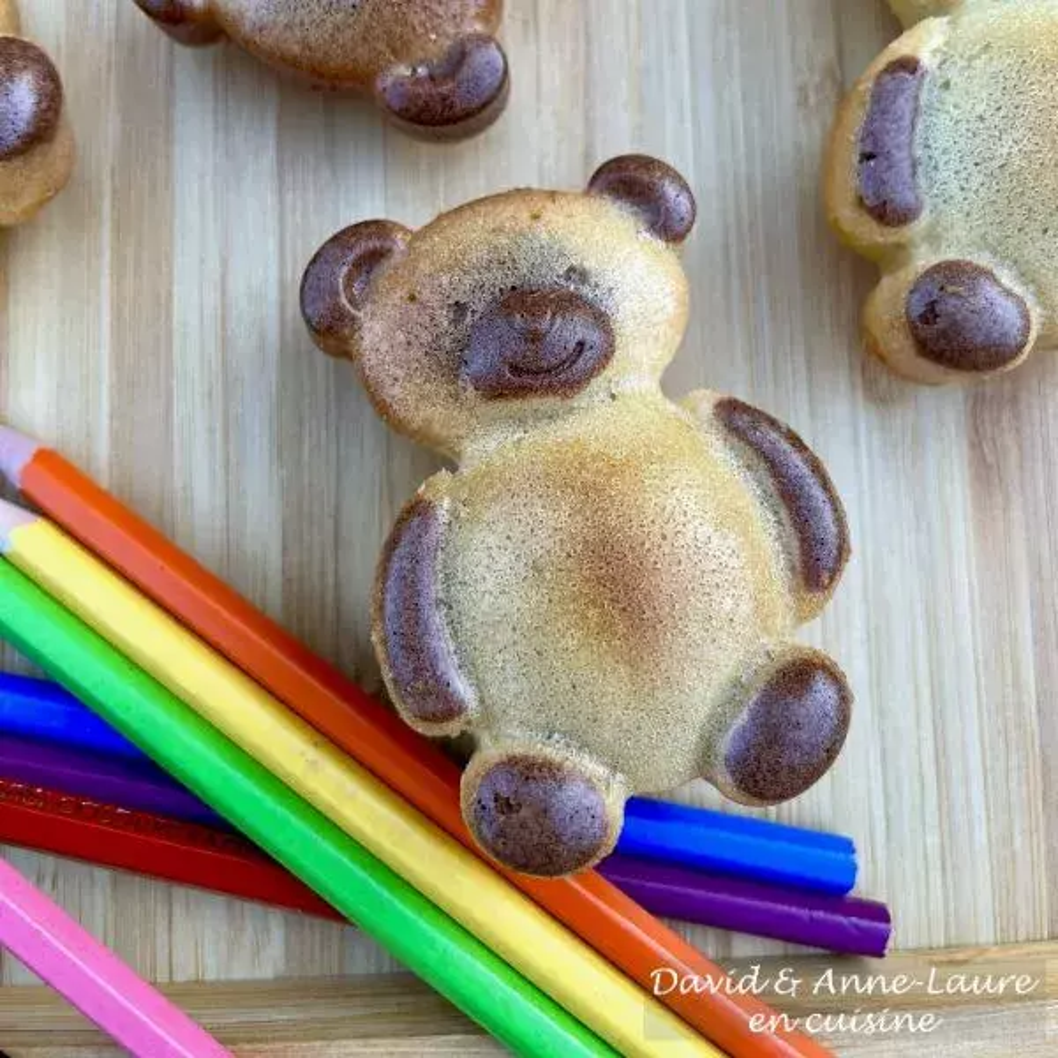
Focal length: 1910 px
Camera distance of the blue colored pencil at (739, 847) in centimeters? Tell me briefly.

The depth is 22.6cm.

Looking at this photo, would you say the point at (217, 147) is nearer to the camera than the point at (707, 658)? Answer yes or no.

no

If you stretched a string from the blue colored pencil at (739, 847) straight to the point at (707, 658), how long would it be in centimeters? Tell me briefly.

They're about 3.3cm apart.

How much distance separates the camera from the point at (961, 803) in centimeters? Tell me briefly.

Depth: 23.6cm.

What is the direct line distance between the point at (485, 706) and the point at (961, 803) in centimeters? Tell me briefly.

Around 6.6cm.

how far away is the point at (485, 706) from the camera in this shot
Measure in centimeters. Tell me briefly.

The point at (485, 706) sits about 20.8cm away.

